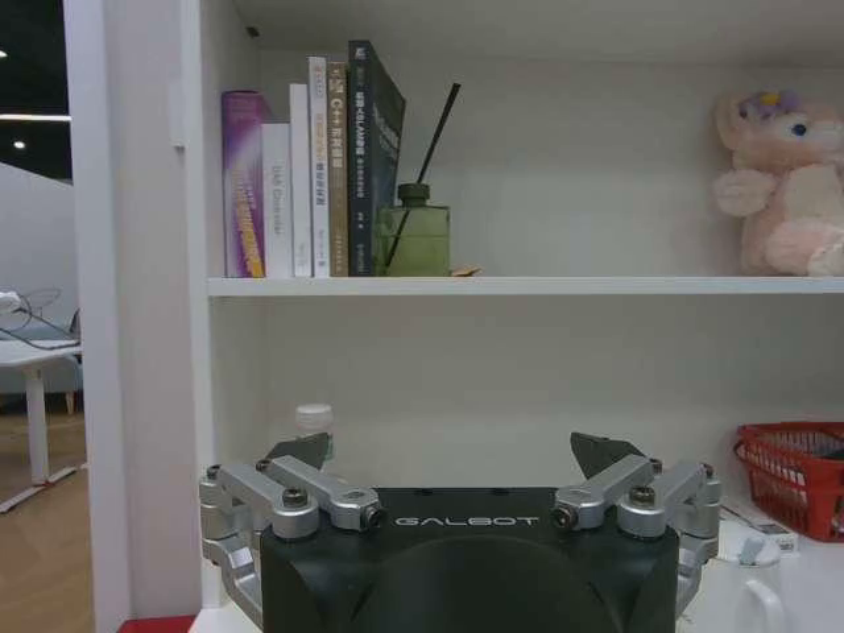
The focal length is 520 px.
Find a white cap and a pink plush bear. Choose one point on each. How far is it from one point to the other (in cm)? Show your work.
White cap: pixel (314, 418), depth ≈ 56.6 cm
Pink plush bear: pixel (783, 141), depth ≈ 70.3 cm
Offset across the image ≈ 70.6 cm
Depth offset = 70.3 - 56.6 = 13.7 cm
Straight-line distance = √(offset across the image² + depth offset²) = √(70.6² + 13.7²) = 71.9 cm
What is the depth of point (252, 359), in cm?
69.6
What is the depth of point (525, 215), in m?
0.78
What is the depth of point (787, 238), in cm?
64.9
